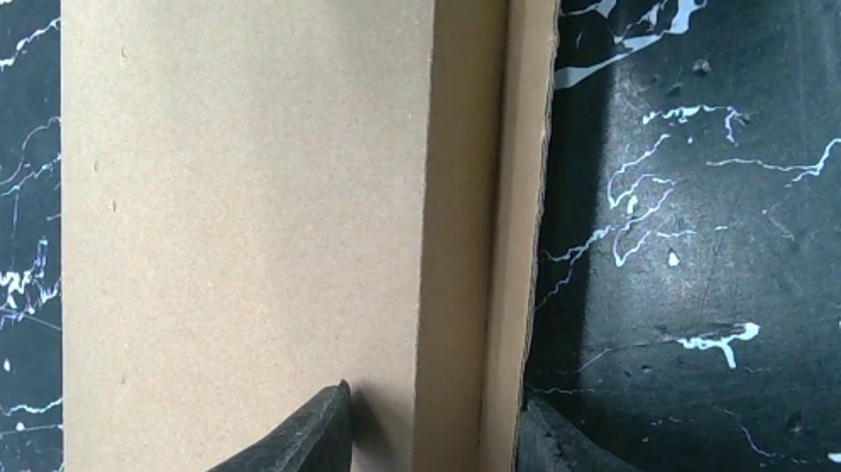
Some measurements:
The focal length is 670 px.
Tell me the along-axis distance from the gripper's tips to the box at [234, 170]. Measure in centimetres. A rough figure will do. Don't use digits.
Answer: five centimetres
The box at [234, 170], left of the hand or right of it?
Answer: left
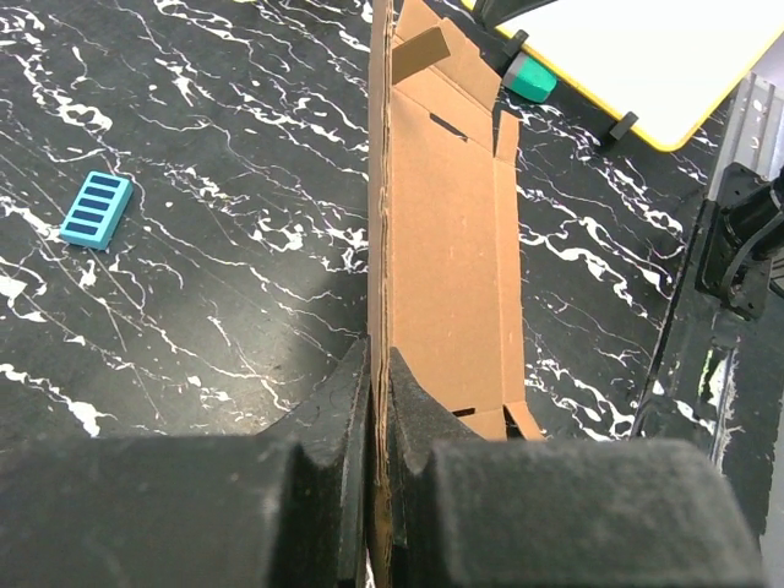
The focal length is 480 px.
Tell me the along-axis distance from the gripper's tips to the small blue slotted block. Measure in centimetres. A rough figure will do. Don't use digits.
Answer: nineteen centimetres
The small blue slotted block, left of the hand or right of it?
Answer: left
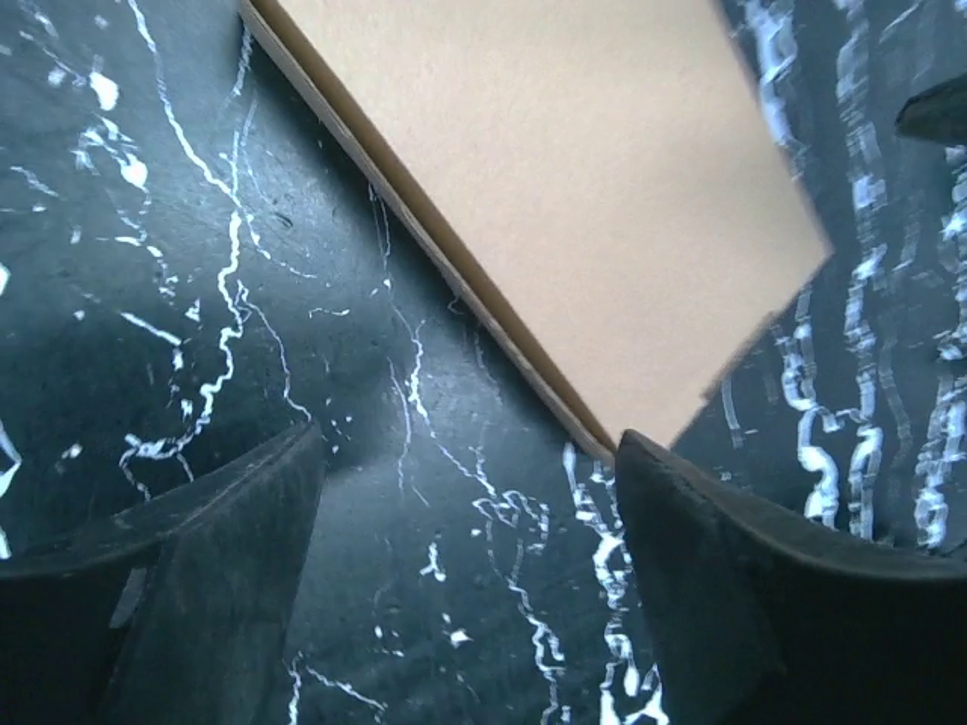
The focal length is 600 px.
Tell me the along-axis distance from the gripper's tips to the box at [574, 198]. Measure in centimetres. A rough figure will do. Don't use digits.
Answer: eight centimetres
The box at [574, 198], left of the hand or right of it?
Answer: right
